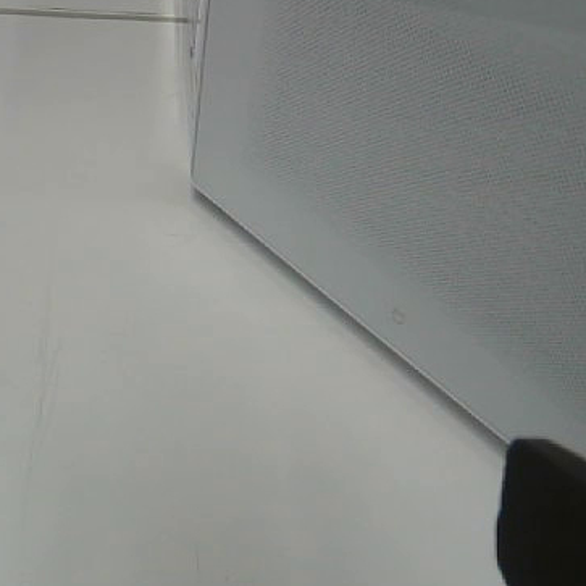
How much more forward travel do the fingers need to be level with the microwave at <462, 144>? (in inches)
Answer: About 9.8 inches.
Checking alignment with the microwave at <462, 144>: does the arm go left or right?
Answer: Right.
What is the vertical displacement of the microwave at <462, 144> from the gripper axis in the gripper frame? (in inches)
Answer: Up: 0.7 inches.
